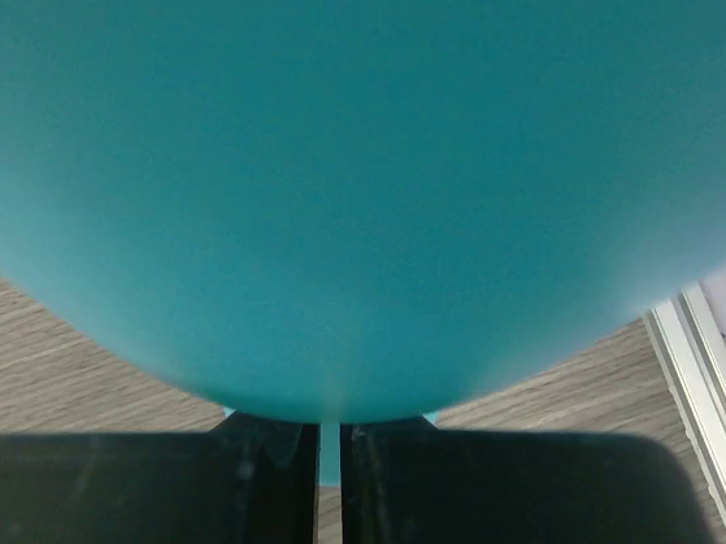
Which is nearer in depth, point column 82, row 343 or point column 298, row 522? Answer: point column 298, row 522
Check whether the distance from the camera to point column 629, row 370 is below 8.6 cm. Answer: nope
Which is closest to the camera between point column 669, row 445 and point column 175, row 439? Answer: point column 175, row 439
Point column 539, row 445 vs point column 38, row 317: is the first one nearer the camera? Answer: yep
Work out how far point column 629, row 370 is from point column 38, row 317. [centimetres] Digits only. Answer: 21.2
